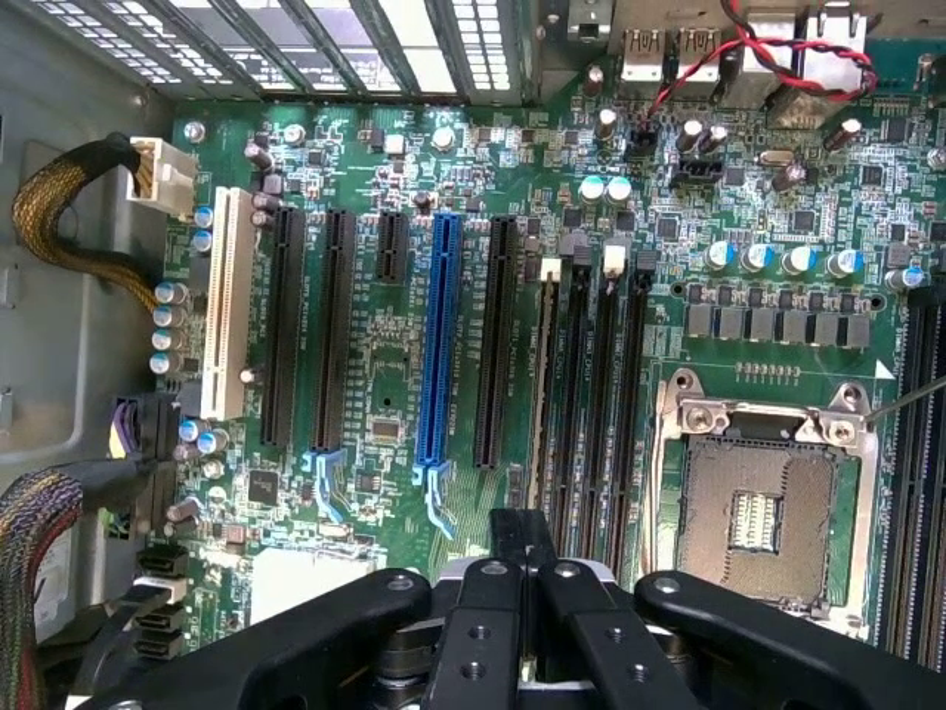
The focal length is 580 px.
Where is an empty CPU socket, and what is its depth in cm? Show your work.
Pixel: (756, 511)
Edges: (682, 512), (827, 527)
Span in pixels = √((827 - 682)² + (527 - 512)²) = 146 px
Real span ≈ 4.9 cm
Depth = focal length · real span / span in pixels = 580 · 4.9 / 146 = 19.5 cm
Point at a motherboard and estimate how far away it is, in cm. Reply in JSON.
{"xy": [398, 372], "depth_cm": 22.1}
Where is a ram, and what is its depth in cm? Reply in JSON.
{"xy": [543, 386], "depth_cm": 21.0}
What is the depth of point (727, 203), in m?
0.204
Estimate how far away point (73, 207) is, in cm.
19.1
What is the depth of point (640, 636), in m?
0.085
